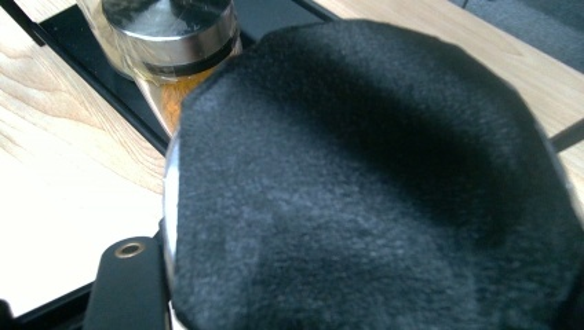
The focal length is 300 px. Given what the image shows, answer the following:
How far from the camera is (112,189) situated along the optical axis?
0.216 m

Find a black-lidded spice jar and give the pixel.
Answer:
[372, 191]

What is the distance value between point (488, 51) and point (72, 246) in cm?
38.9

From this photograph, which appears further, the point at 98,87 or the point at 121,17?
the point at 98,87

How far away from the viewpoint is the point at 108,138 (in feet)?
0.767

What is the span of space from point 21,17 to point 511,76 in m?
0.421

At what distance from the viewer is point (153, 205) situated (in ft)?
0.697

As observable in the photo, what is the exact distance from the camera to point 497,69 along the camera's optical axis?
28.3 cm

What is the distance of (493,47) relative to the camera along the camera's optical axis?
295 mm

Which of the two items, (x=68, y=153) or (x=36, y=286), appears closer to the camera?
(x=36, y=286)

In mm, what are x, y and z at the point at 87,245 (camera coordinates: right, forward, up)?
(-136, 199, -54)

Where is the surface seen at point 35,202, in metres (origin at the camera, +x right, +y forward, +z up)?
(-0.181, 0.210, -0.027)

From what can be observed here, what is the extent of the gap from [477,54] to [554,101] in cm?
7.8

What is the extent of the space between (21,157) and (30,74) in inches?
3.20

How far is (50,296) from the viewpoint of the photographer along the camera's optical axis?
0.605ft

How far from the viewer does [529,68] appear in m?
0.285

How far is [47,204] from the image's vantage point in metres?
0.210

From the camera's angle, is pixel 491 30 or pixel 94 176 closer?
pixel 94 176
